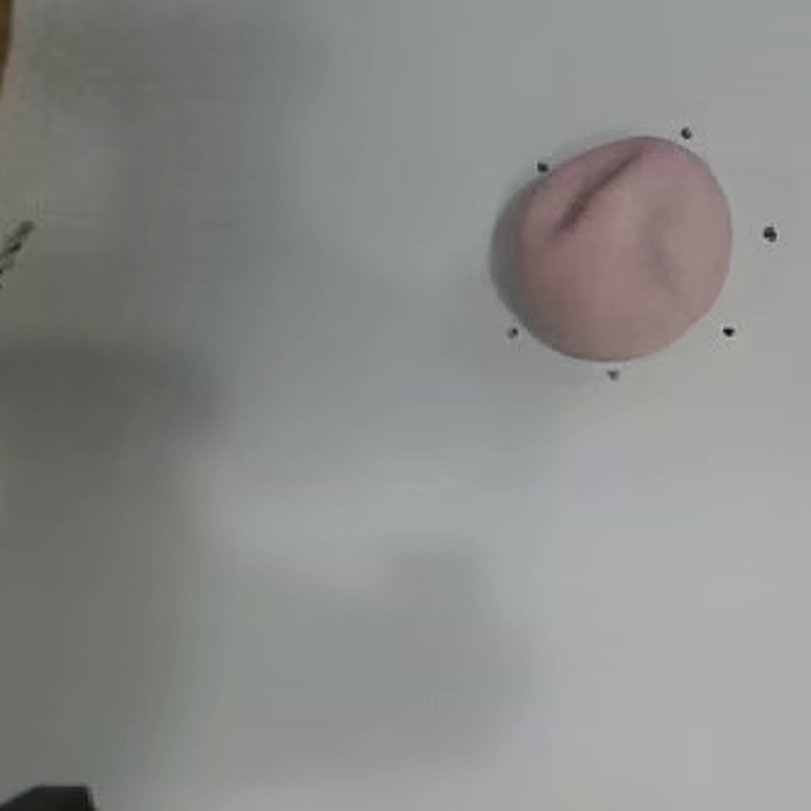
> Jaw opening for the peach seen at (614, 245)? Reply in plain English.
The real width of the peach seen at (614, 245) is roughly 7.6 cm.
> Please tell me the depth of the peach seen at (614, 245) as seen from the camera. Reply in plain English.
Looking through the camera, the peach seen at (614, 245) is about 36.2 cm away.
